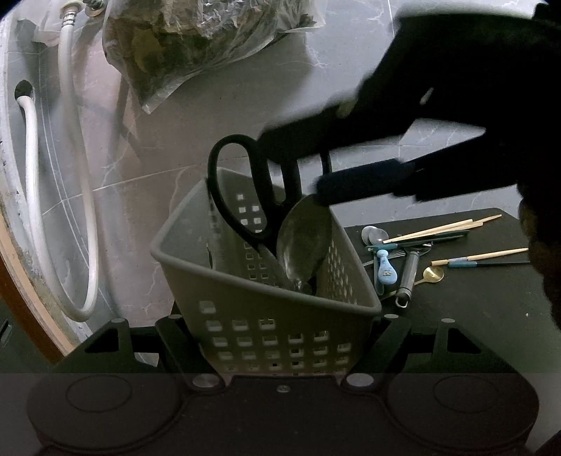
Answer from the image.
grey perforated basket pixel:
267,316
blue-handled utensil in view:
yes
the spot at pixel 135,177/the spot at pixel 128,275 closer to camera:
spot at pixel 135,177
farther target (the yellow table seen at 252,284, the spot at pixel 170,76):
not visible
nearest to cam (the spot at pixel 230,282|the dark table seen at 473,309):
spot at pixel 230,282
